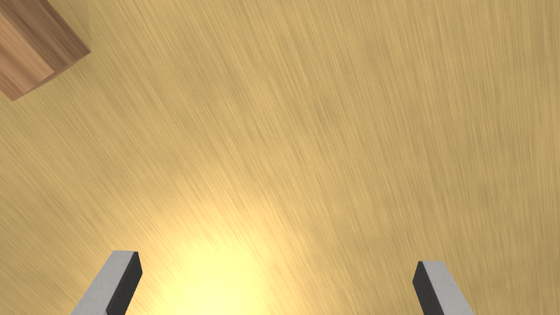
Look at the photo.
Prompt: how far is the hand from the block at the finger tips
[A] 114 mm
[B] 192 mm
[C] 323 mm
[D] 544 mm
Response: A

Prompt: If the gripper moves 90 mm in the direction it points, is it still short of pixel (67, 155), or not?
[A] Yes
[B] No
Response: B

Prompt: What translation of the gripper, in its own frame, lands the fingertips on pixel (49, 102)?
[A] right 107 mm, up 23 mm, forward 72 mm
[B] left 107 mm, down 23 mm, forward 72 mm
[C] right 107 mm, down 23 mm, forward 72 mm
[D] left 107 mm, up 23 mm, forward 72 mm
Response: D

